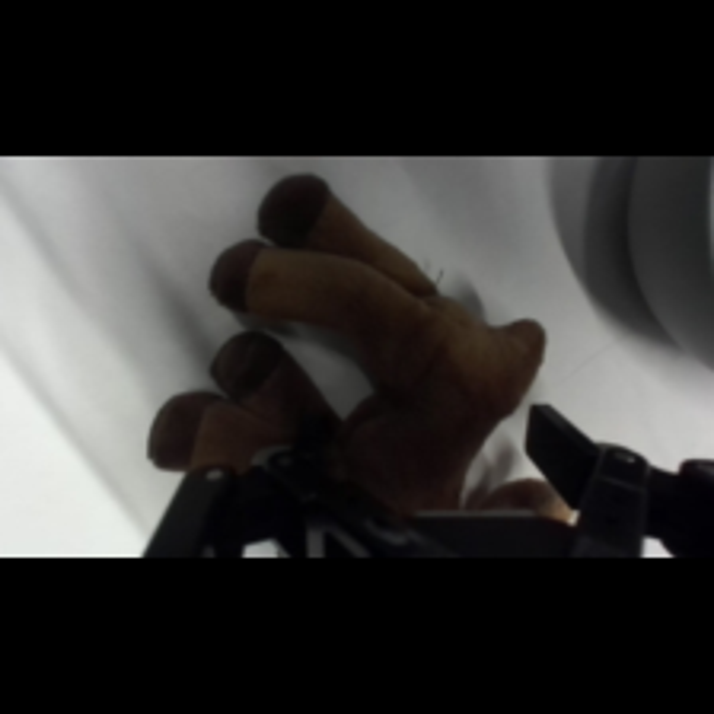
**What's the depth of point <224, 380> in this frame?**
14 cm.

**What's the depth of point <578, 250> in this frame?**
17 cm.

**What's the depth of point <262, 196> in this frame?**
16 cm.

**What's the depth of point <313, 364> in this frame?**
17 cm.

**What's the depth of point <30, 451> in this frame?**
16 cm.

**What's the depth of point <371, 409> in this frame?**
14 cm.

